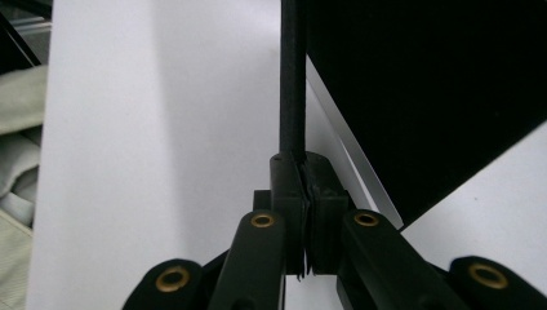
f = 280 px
From the camera's viewpoint, the closer of the surface at (96, 25) and the surface at (217, 134) is the surface at (217, 134).
From the camera's viewpoint, the closer of the surface at (222, 20) and the surface at (475, 180) is the surface at (475, 180).
From the camera's viewpoint, the closer of the surface at (165, 30) and the surface at (297, 83) is the surface at (297, 83).
The surface at (67, 274) has a depth from the camera of 152 mm.
As the crow flies, the surface at (165, 30) to the surface at (297, 83) is 161 mm.
The Euclidean distance from the surface at (217, 134) to the surface at (67, 274) measures 113 mm.
The distance of the surface at (222, 20) from the surface at (96, 25) is about 101 mm.
